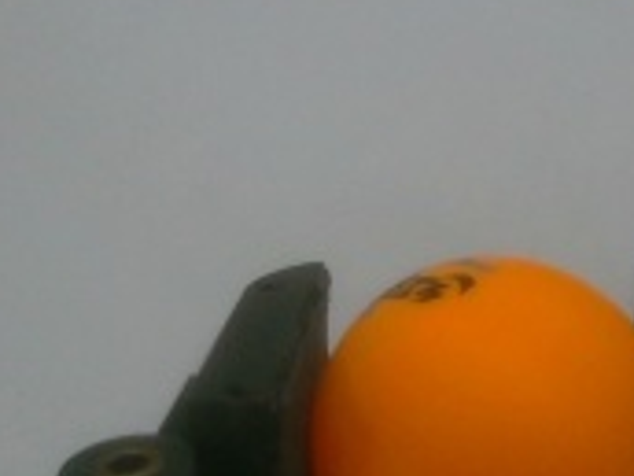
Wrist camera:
distance from camera to point (x=31, y=455) (metres): 0.180
distance camera to point (x=329, y=97) (metres): 0.254
point (x=278, y=370) z-depth (metres): 0.075
closest to lens, point (x=352, y=1) or point (x=241, y=153): point (x=241, y=153)
depth at point (x=90, y=167) (metres): 0.239
point (x=281, y=160) depth value (metres): 0.236
